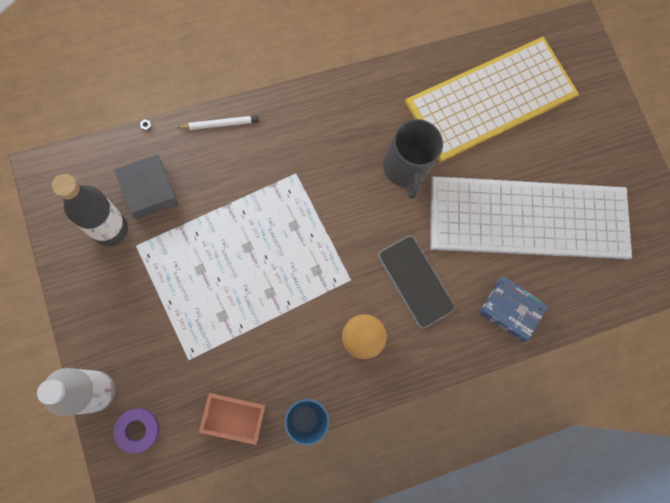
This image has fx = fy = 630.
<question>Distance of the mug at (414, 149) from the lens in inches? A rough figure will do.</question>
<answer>44 in.</answer>
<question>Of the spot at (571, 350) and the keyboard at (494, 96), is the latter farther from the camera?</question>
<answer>No.</answer>
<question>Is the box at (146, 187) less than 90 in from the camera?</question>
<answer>Yes.</answer>
